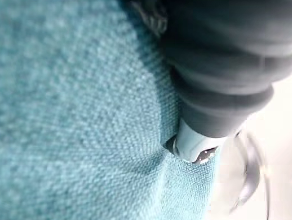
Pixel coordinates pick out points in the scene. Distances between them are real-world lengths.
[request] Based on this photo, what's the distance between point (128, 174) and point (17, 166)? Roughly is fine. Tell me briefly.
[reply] Approximately 0.05 metres.
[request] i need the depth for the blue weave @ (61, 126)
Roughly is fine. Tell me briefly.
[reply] 0.07 metres from the camera.
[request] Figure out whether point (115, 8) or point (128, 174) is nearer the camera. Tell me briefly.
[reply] Pretty sure it's point (115, 8).
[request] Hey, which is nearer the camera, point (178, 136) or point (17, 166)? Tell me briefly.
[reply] The nearer one is point (17, 166).
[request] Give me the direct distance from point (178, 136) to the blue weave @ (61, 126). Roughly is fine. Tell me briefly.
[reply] Around 0.06 metres, point to point.
